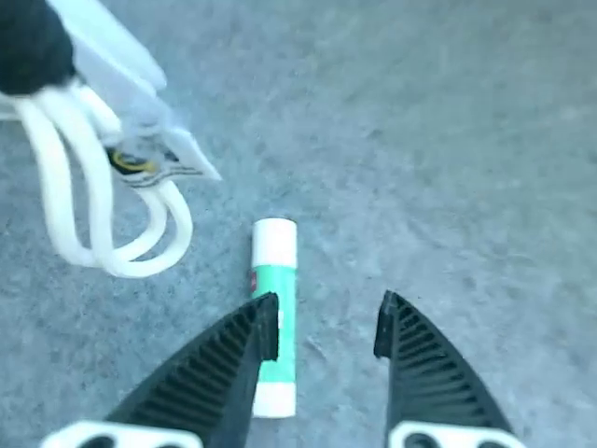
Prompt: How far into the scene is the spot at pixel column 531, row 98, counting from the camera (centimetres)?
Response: The depth is 24.6 centimetres.

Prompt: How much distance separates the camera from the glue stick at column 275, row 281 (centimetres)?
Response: Maybe 18.2 centimetres.

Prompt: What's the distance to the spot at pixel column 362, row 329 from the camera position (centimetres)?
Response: Somewhere near 19.4 centimetres.

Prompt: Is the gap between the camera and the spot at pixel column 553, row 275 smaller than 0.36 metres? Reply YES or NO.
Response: YES.

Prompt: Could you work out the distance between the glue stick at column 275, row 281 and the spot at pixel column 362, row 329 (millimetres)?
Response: Around 47 millimetres.

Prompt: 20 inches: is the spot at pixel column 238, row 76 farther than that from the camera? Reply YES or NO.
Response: NO.

